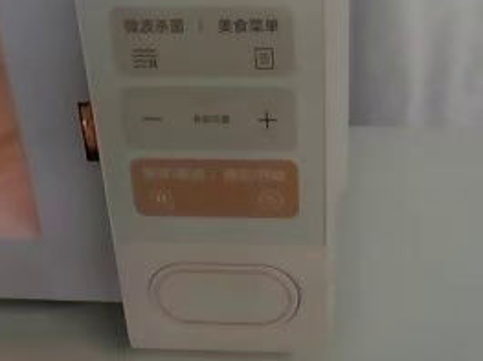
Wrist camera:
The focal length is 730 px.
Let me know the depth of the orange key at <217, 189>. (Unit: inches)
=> 10.0in
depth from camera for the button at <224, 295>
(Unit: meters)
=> 0.274m
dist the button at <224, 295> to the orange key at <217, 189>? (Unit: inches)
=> 1.8in
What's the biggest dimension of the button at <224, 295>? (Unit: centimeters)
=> 5.7cm
